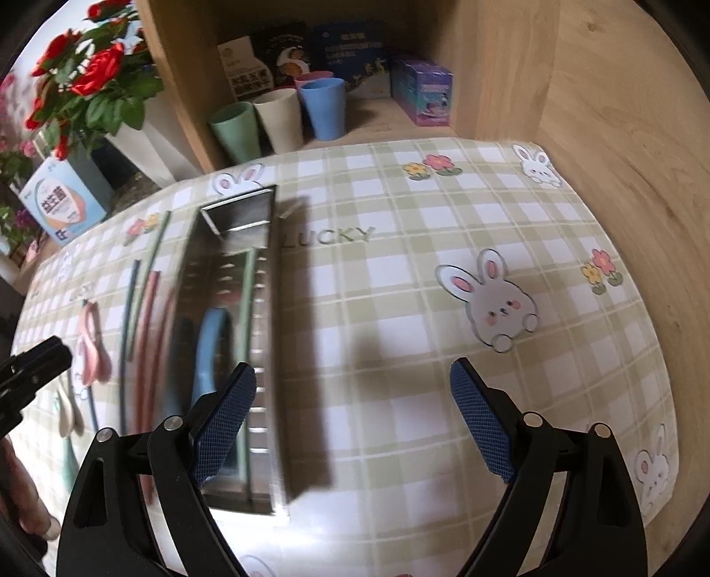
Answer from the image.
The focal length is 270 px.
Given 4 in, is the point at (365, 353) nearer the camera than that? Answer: No
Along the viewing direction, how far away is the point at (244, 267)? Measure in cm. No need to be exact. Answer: 26 cm
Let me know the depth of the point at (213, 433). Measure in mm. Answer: 70 mm
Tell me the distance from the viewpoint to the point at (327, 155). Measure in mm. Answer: 347 mm
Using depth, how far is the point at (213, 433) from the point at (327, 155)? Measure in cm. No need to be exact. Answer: 36 cm
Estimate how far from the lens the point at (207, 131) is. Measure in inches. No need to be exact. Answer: 12 in
